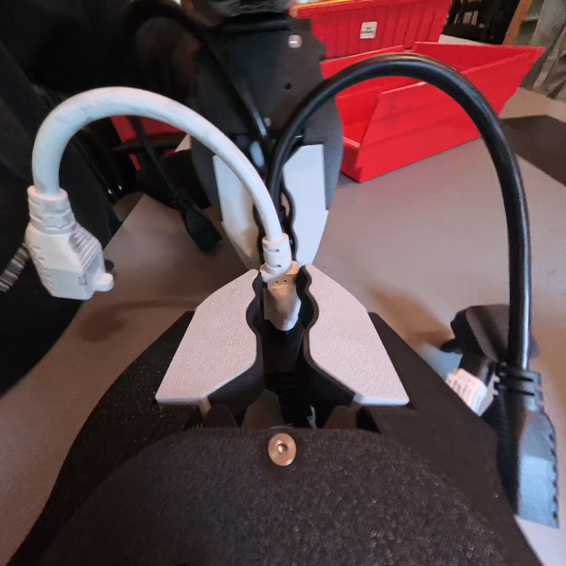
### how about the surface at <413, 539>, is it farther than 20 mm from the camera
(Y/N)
Y

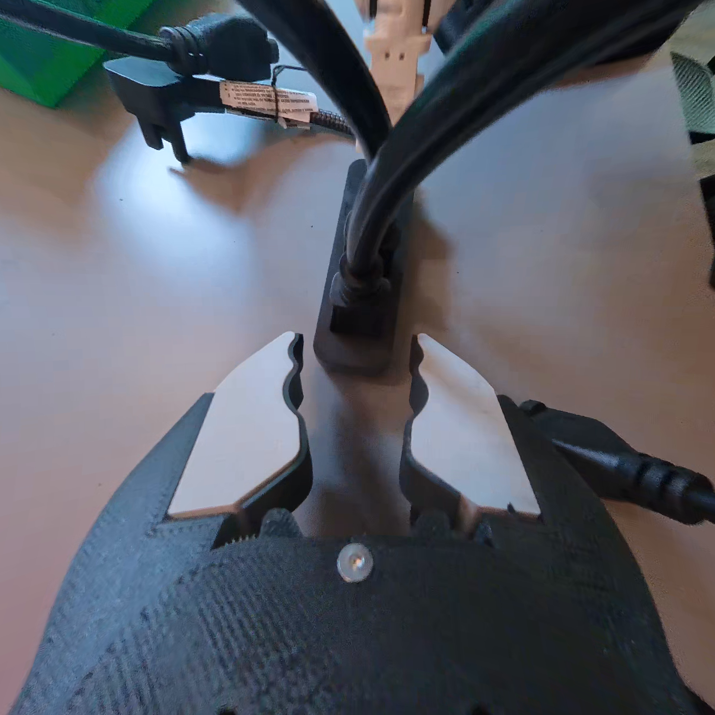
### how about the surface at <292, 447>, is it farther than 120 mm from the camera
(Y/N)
N

